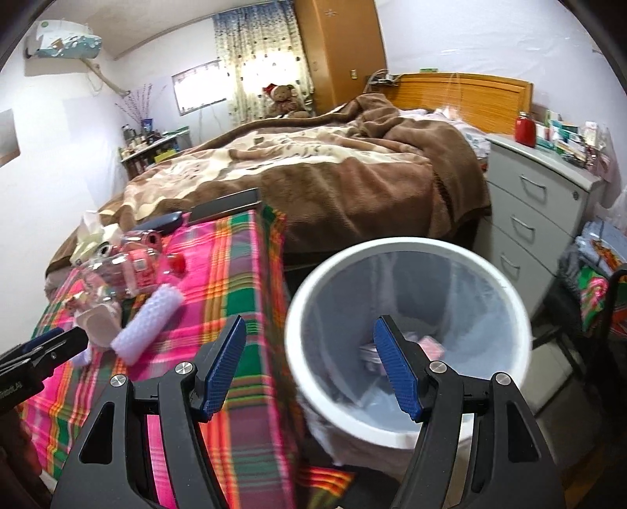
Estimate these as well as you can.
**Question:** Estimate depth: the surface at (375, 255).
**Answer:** roughly 285 mm

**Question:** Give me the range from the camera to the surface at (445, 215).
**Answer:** roughly 620 mm

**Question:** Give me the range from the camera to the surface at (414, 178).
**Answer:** roughly 633 mm

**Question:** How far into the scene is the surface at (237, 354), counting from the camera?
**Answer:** roughly 101 mm

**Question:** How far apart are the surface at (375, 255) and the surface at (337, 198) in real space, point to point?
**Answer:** roughly 382 mm

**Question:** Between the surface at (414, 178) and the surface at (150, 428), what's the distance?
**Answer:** roughly 774 mm

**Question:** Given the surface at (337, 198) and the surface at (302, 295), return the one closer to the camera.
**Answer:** the surface at (302, 295)

